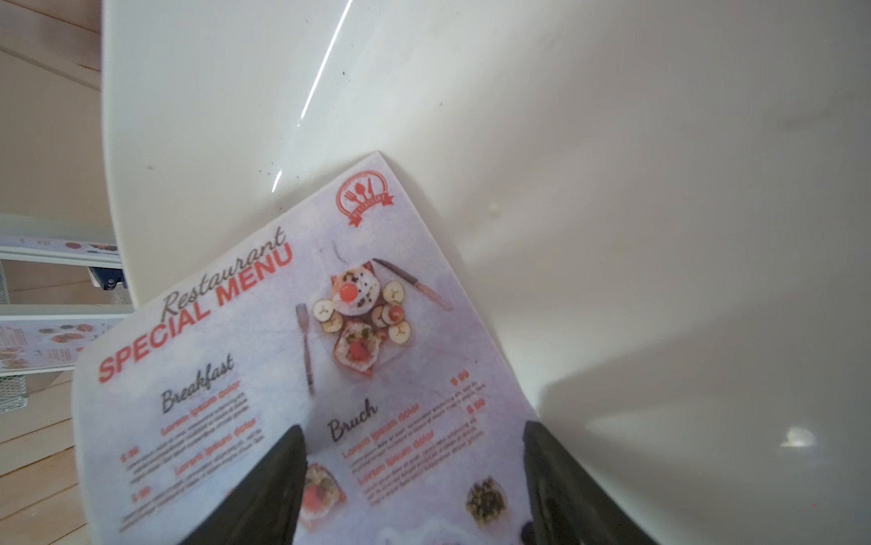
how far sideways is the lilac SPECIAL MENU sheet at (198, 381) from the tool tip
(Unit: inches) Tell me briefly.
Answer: 3.1 in to the left, approximately.
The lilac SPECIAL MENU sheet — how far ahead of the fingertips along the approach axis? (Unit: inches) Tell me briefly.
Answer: Approx. 0.7 in.
